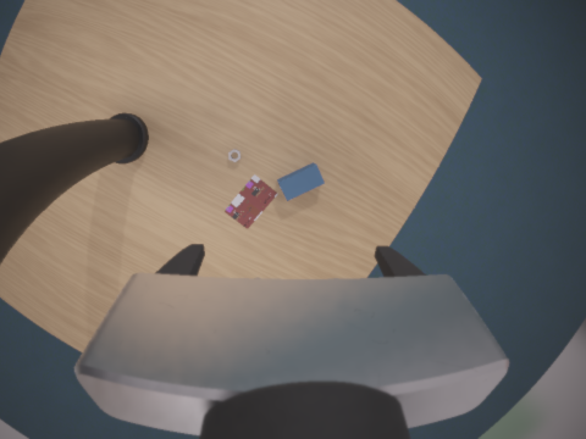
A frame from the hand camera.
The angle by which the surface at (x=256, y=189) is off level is 0°.
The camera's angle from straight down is 20°.
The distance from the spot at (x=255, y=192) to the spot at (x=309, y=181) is 96 mm.
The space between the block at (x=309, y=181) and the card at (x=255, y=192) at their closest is 9 mm.
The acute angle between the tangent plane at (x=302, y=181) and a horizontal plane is 1°.
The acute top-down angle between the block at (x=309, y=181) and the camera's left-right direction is 24°.
